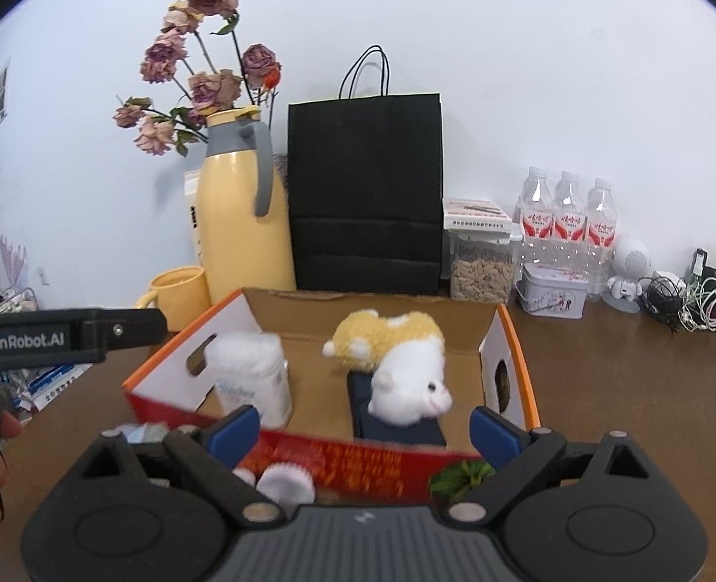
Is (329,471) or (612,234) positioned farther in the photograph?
(612,234)

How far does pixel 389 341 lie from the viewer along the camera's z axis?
30.2 centimetres

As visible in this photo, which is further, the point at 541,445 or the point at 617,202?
the point at 617,202

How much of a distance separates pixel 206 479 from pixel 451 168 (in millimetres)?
624

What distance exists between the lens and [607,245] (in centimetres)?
49.9

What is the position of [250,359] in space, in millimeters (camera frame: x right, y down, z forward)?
(-89, 55, 276)

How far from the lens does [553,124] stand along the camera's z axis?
505 mm

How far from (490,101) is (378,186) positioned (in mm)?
265

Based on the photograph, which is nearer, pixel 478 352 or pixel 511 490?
pixel 511 490

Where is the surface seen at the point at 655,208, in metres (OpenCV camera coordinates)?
(0.571, -0.180, 0.486)

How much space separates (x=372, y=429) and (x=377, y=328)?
93 mm

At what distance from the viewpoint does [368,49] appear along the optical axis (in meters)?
0.509

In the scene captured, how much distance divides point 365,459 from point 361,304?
0.234m

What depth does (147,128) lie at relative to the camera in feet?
1.504

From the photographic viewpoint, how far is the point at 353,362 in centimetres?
31.9

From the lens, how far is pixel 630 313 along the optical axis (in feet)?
1.643

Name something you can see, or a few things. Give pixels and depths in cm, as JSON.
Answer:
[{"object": "tin", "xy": [551, 290], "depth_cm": 48.3}, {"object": "open cardboard box", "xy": [514, 347], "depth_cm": 29.0}, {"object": "seed jar", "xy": [481, 269], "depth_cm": 51.1}]

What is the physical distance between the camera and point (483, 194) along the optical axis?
1.947ft
